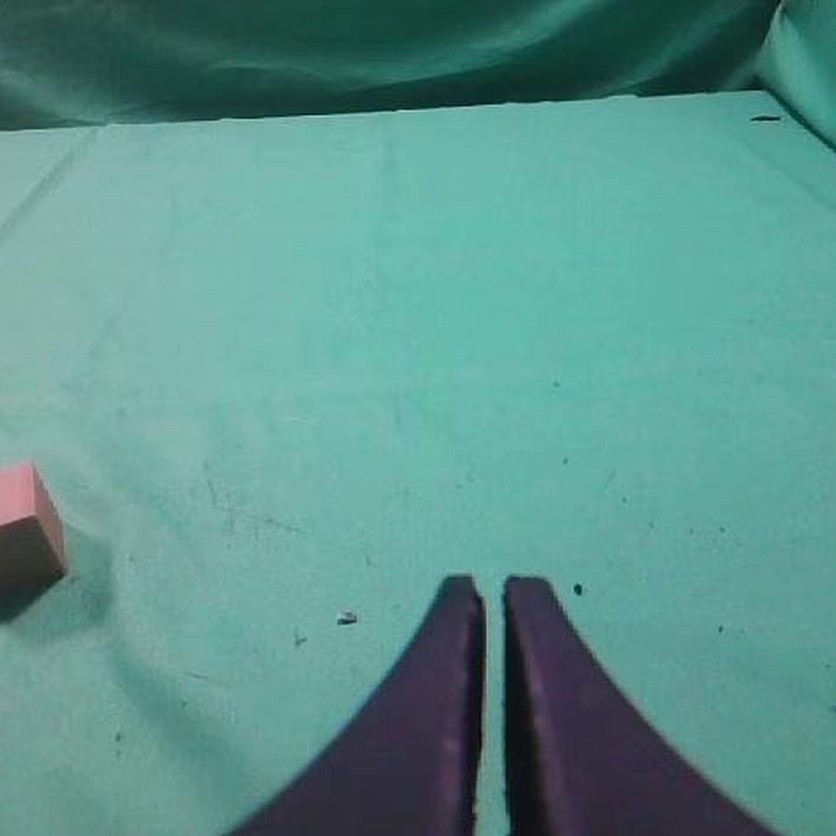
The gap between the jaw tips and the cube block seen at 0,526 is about 9.4 in.
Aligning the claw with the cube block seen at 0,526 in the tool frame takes 6.3 in to the left and 3.5 in down.
